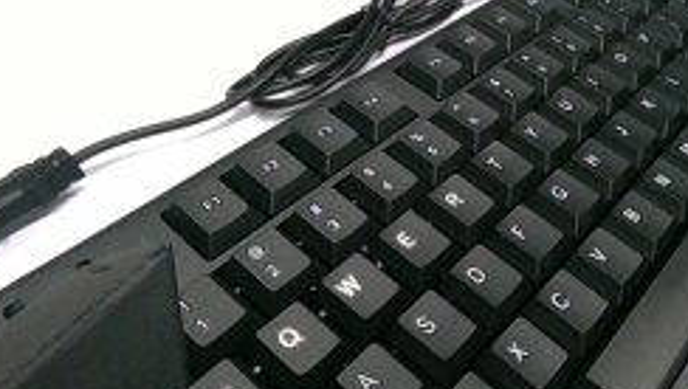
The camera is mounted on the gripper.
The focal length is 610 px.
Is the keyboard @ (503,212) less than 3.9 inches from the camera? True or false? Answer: False.
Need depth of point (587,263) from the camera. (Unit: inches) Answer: 5.8 inches.
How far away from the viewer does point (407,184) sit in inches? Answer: 6.3 inches.
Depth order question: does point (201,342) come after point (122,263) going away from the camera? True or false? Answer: True.
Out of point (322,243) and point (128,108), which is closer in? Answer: Point (322,243).
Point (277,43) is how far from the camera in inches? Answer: 9.3 inches.
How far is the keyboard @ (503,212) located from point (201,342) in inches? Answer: 3.3 inches.
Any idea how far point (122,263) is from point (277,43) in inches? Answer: 6.6 inches.
